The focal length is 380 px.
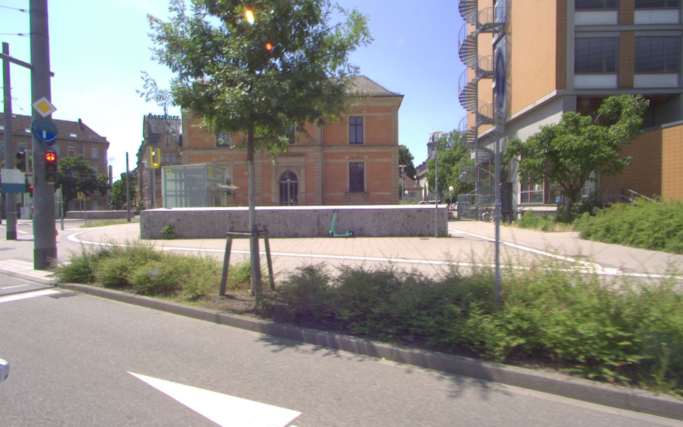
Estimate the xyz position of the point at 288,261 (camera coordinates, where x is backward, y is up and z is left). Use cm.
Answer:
(-1020, -125, 142)

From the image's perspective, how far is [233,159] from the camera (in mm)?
35178

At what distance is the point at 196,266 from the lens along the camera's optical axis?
25.4 ft

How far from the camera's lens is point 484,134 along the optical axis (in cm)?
3472

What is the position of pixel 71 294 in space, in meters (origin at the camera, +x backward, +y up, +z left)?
(-7.44, -1.52, 5.27)

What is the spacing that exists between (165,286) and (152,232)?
12.7 meters

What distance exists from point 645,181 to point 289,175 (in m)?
29.7

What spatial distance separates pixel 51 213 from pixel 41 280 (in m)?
67.1

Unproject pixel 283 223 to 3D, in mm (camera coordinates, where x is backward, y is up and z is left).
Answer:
(-17104, -412, 2608)

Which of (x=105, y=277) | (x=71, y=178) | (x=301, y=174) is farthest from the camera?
(x=71, y=178)

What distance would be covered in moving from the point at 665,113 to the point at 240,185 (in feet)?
104

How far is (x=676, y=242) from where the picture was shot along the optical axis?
10570 millimetres

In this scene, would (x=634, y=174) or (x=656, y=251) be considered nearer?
(x=656, y=251)

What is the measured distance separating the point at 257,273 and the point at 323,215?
35.7 ft

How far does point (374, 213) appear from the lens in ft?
53.6

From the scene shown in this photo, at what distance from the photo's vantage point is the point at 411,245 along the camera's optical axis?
13.3m

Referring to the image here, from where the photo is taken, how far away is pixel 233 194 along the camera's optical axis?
35.0 m

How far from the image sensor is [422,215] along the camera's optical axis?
16.0 metres

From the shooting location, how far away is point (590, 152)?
17927 mm

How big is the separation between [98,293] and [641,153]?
84.6 ft

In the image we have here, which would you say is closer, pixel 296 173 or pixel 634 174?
pixel 634 174

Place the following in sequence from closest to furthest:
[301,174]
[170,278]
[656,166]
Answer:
[170,278] < [656,166] < [301,174]

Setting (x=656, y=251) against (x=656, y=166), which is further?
(x=656, y=166)
